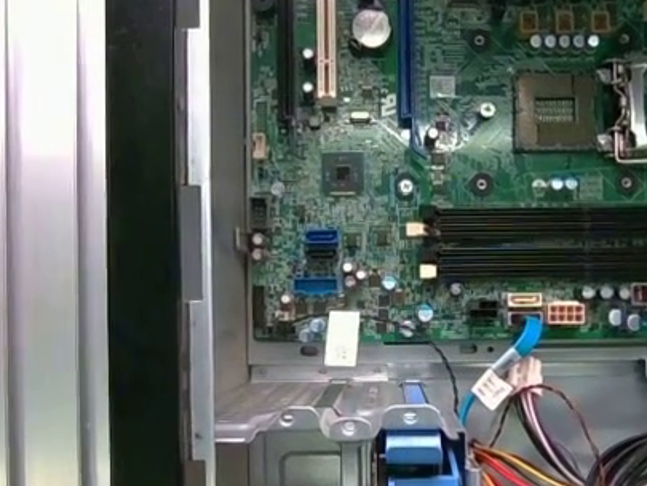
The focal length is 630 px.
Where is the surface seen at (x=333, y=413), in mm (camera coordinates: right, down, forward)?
(3, 52, 190)

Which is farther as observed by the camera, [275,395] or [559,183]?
[559,183]

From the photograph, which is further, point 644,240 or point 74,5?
point 74,5

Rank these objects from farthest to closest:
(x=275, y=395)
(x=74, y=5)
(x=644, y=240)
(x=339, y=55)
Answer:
(x=74, y=5) → (x=339, y=55) → (x=644, y=240) → (x=275, y=395)

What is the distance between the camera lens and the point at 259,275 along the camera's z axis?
32.9 cm

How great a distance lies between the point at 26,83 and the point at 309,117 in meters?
0.16

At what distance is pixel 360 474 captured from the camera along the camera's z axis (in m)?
0.18

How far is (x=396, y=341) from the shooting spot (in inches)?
12.64

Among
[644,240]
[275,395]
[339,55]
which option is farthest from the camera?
[339,55]

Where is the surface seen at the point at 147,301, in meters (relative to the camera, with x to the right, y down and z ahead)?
(-0.047, 0.016, 0.174)

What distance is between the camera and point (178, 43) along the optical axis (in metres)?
0.18

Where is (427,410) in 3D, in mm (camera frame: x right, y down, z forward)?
(30, 49, 178)

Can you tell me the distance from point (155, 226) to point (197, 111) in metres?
0.04

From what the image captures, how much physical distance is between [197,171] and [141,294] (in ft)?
0.12

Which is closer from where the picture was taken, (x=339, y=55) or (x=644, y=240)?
(x=644, y=240)

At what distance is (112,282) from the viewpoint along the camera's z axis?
175mm

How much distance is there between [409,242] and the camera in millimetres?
324

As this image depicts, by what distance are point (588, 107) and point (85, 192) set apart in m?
0.27

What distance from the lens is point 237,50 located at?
1.087 ft

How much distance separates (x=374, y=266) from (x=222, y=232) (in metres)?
0.08

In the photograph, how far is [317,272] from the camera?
325 millimetres

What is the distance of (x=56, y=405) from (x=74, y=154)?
13.9 centimetres

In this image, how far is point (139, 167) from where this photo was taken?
17.8cm
